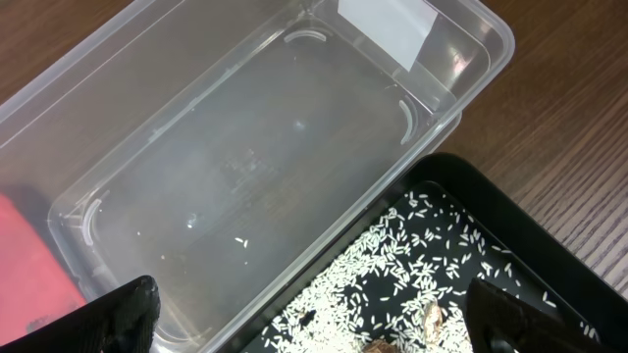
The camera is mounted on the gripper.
Guess how far the black tray near (592,304) is from the lens. [metres] About 0.205 m.
In the wrist view, how should the gripper be shifted to sit in line with the black tray near (592,304)? [metres] 0.182 m to the right / 0.090 m down.
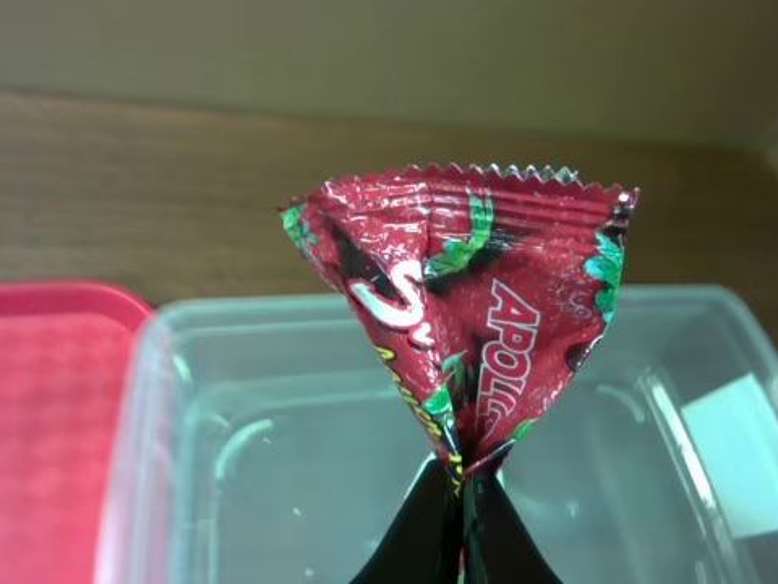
Guess how far the red tray near (38,338) is from the lens. [metres] About 0.281 m.
In the wrist view, how should the gripper be shifted to sit in line with the red snack wrapper near (470,253)? [metres] 0.002 m to the right / 0.040 m up.
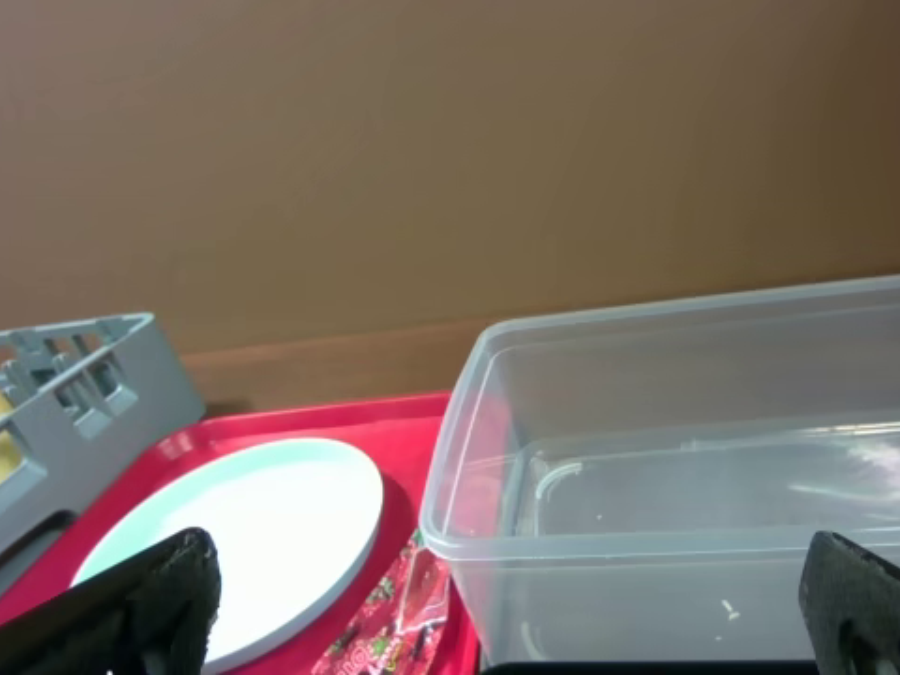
Guess how far the red tray near (392,424) is from the lens. [metres] About 0.474 m.
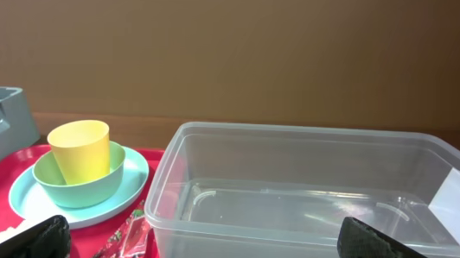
Guess how far the blue plate near (30,202) is from the lens. [metres] About 0.366 m.
